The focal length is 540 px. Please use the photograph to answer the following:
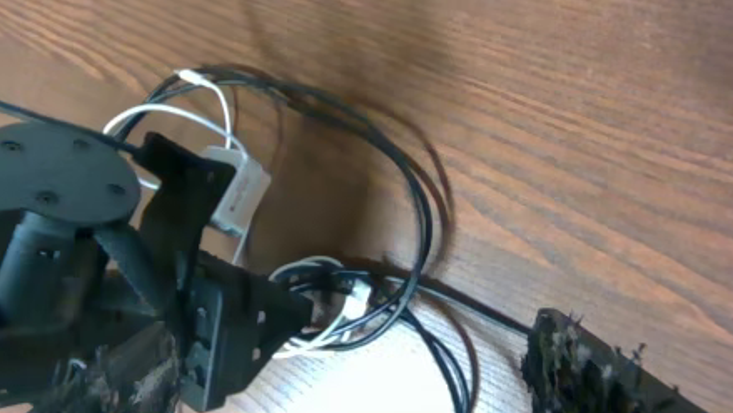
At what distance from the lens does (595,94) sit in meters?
0.33

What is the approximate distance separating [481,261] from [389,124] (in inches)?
4.29

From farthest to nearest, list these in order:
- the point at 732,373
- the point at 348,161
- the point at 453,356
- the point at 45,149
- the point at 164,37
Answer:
the point at 164,37
the point at 348,161
the point at 453,356
the point at 732,373
the point at 45,149

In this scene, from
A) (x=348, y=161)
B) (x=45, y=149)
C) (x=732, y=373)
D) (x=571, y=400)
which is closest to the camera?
(x=571, y=400)

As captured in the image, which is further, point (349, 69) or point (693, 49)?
point (349, 69)

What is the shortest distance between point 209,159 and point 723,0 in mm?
297

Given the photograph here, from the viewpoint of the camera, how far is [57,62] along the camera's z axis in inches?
19.41

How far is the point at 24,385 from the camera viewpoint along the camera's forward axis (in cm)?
21.4

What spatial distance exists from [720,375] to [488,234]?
137mm

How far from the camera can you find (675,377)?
0.30 metres

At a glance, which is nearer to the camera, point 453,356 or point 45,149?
point 45,149

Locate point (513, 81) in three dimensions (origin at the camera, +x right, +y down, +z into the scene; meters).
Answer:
(0.092, -0.079, 0.343)

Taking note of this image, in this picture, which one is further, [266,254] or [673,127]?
[266,254]

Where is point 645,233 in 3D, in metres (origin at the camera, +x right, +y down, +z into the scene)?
(0.155, 0.014, 0.312)

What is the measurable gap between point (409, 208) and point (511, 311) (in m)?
0.09

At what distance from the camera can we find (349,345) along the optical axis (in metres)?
0.36

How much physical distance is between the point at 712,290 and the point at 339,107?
247 mm

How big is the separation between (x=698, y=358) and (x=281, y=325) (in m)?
0.23

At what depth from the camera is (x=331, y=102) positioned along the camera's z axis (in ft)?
1.27

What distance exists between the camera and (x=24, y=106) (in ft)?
1.66

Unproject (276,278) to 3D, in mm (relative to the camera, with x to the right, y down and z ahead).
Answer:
(-64, 50, 385)

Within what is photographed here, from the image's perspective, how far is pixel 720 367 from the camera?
29.6 cm

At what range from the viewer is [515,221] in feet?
1.10
